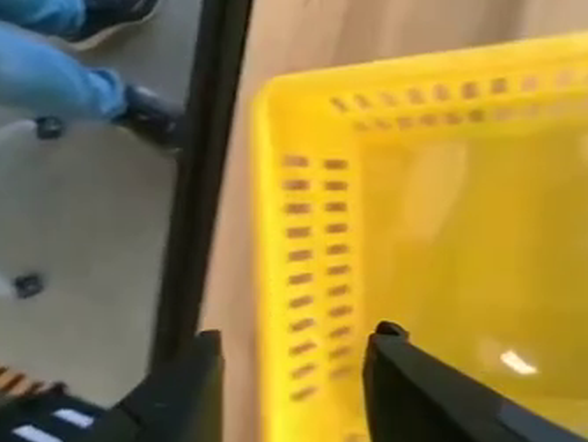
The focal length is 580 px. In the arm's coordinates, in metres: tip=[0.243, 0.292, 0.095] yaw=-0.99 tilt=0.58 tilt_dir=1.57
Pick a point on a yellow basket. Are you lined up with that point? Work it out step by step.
Yellow basket: pixel (527, 192)
Spot straight below the gripper: (416, 295)
Error right in the picture: about 0.034 m
Error up in the picture: about 0.035 m
Picture right, in the arm's axes = (cos(yaw), sin(yaw)) = (cos(-0.99), sin(-0.99)) = (0.549, -0.836)
Picture up, in the arm's axes = (-sin(yaw), cos(yaw)) = (0.836, 0.549)
Move = error right * picture right + error up * picture up = 0.034 * (0.549, -0.836) + 0.035 * (0.836, 0.549) = (0.048, -0.009) m
New position = tip + move = (0.243, 0.292) + (0.048, -0.009) = (0.291, 0.283) m
Distance to move = sqrt(0.048^2 + (-0.009)^2) = 0.049 m
Lined up (within 0.02 m)? 0.049 >= 0.02, so no
